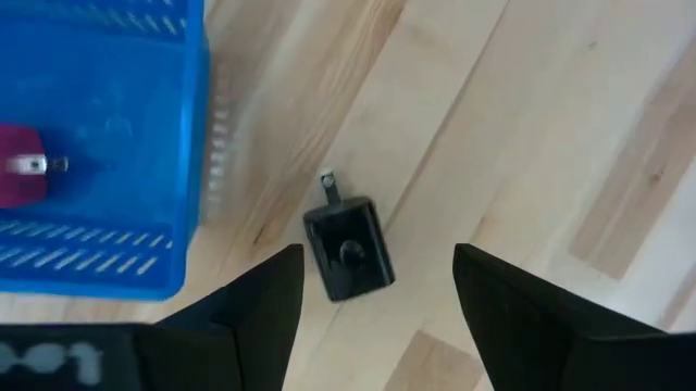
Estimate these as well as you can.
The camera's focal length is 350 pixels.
Operator: distance camera the spot at (235, 200)
Use cm.
Robot: ~17.3 centimetres
Operator: i need the depth for the small black plug-in charger block at (348, 250)
Use cm.
Robot: ~14.7 centimetres
Operator: I want to know how far the spot at (248, 79) is from the camera. Use cm.
Robot: ~16.8 centimetres
Operator: I'm trying to figure out how much farther back the spot at (70, 314) is than the spot at (284, 322). Any idea in cm?
Robot: ~8.8 centimetres
Operator: The spot at (446, 221) is less than 41 centimetres from camera, true? Return a boolean.
Robot: True
